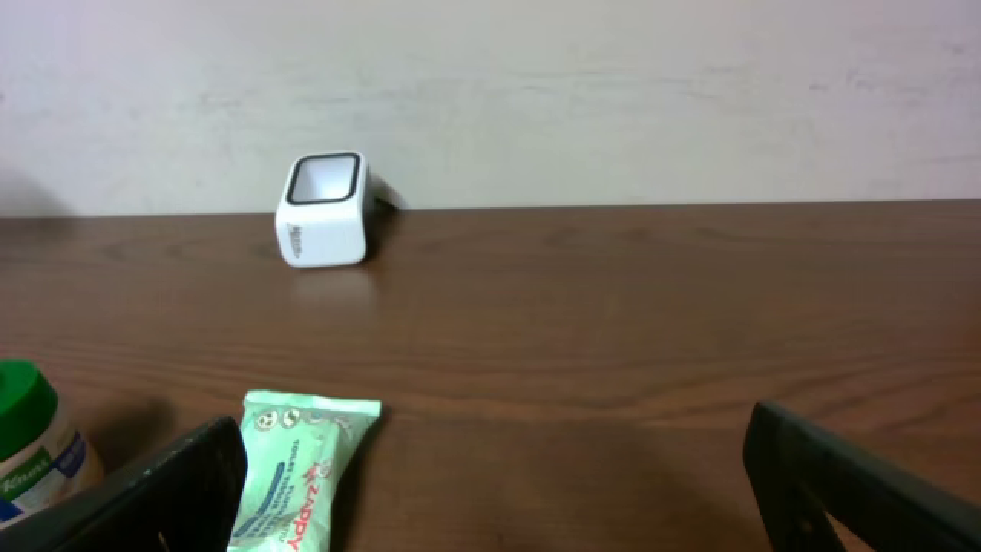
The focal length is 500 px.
**Which way — left or right — should the gripper slide to line up with the bottle near (49, 460)?**
left

**Camera directions only: what left/right, up/down and forward/back move takes the bottle near (49, 460) to the mint packet near (304, 430)? No need to be exact.**
5 inches to the right / 0 inches up / 1 inch forward

